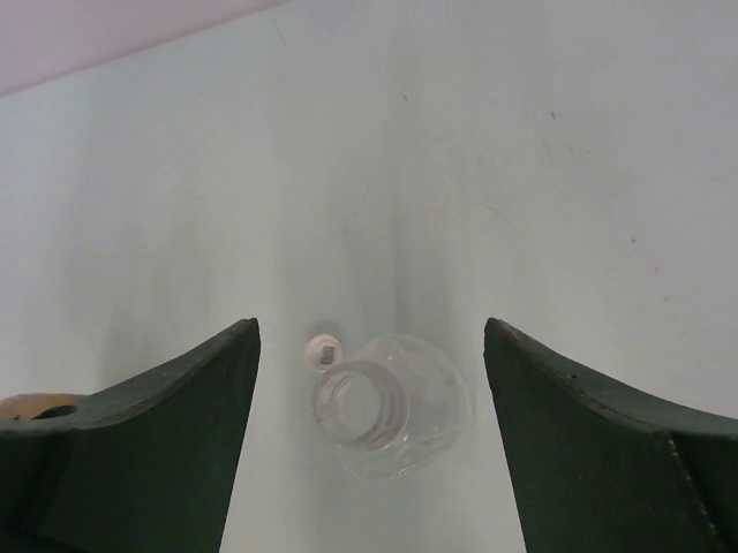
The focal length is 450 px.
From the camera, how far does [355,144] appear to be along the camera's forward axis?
0.426 m

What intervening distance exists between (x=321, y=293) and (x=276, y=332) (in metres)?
0.051

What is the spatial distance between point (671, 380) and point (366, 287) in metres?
0.231

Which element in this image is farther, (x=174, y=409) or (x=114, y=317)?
(x=114, y=317)

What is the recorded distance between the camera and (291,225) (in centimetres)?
41.6

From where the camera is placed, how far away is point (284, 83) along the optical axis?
0.473 metres

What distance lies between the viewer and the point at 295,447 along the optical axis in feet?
1.158

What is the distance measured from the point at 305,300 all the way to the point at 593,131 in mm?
280

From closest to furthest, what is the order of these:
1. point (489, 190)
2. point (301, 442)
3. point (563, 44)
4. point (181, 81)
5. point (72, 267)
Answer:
point (301, 442) < point (489, 190) < point (563, 44) < point (72, 267) < point (181, 81)

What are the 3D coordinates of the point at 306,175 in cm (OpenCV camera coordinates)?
(-6.5, -9.9, 42.9)

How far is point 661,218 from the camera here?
0.337 m

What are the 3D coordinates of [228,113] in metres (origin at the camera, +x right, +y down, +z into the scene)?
(-0.155, -0.177, 0.480)

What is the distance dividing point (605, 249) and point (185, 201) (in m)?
0.391

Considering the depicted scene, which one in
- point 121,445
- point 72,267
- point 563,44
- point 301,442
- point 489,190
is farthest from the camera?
point 72,267

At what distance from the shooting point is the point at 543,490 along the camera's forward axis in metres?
0.099

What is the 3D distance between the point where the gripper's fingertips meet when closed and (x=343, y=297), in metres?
0.233

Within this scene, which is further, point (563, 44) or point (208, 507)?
point (563, 44)

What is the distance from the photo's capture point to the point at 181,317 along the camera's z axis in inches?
16.38

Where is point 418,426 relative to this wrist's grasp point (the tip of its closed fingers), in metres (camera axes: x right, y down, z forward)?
(0.034, 0.093, 0.186)

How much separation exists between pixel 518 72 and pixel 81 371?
49.5cm

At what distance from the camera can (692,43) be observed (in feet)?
1.229

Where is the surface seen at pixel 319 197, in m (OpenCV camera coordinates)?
(-0.050, -0.076, 0.418)

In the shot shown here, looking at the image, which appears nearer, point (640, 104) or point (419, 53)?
point (640, 104)

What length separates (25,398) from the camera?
0.264 m

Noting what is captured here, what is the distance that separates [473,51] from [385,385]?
1.053 feet

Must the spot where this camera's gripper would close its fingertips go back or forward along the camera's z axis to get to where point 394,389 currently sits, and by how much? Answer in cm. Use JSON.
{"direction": "forward", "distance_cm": 19.8}

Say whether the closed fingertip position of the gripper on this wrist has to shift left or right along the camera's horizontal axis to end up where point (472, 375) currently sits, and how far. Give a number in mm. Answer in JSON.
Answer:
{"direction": "right", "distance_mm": 75}
